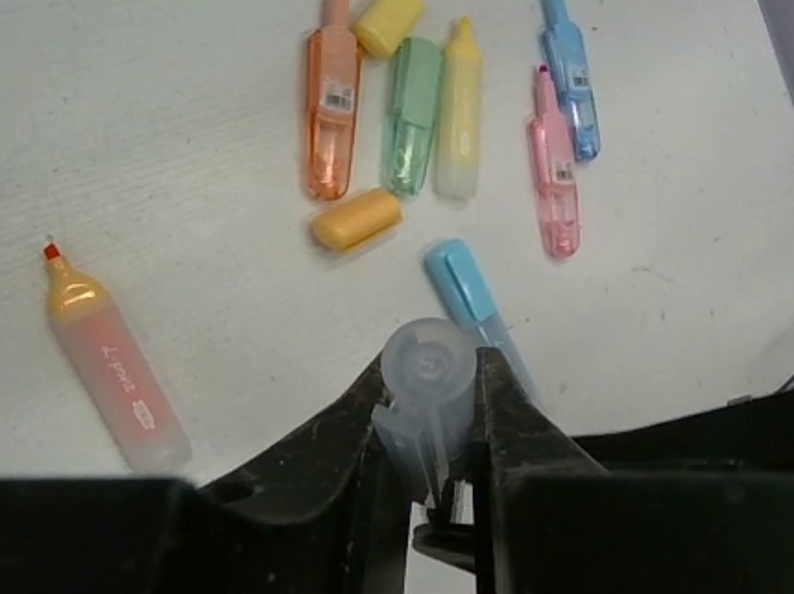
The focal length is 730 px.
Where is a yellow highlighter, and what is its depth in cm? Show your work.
Location: (458, 124)
Edge pixels: (455, 197), (465, 19)
Apparent span = sqrt((465 - 455)^2 + (197 - 19)^2) = 178 px
Actual span ≈ 10.3 cm
Depth = focal length * actual span / apparent span = 730 * 10.3 / 178 = 42.2 cm
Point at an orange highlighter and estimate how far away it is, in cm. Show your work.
Location: (331, 107)
Edge pixels: (309, 87), (357, 89)
Apparent span = sqrt((357 - 309)^2 + (89 - 87)^2) = 48 px
Actual span ≈ 2.4 cm
Depth = focal length * actual span / apparent span = 730 * 2.4 / 48 = 36.5 cm
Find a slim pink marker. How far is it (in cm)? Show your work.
Location: (553, 166)
Edge pixels: (541, 67), (564, 257)
Apparent span = sqrt((564 - 541)^2 + (257 - 67)^2) = 191 px
Actual span ≈ 11.7 cm
Depth = focal length * actual span / apparent span = 730 * 11.7 / 191 = 44.7 cm
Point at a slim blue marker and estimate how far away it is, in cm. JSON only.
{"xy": [562, 37], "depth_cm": 44.5}
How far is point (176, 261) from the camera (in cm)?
32.0
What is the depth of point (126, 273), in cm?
30.8
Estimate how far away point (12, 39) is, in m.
0.291
